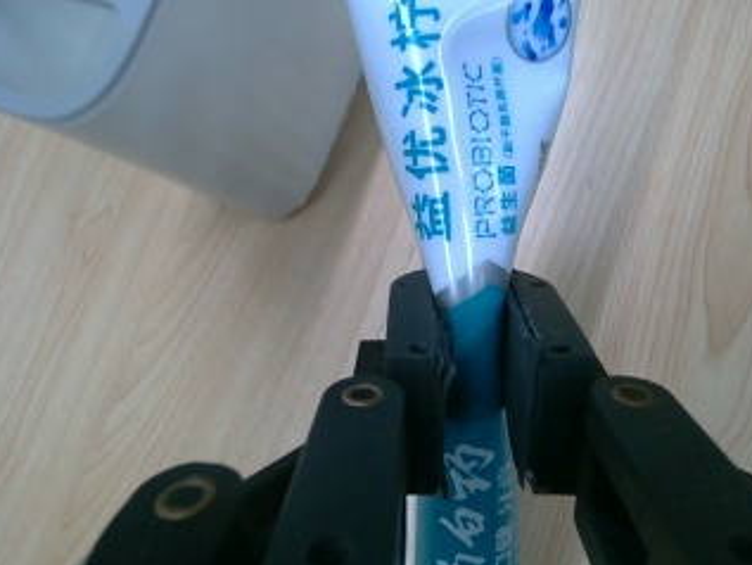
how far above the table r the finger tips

The drop is 9.2 cm.

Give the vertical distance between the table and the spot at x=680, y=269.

It's 0.0 cm up.

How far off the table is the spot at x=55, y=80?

Its height is 8.7 cm.

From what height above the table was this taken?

It's 20.4 cm up.

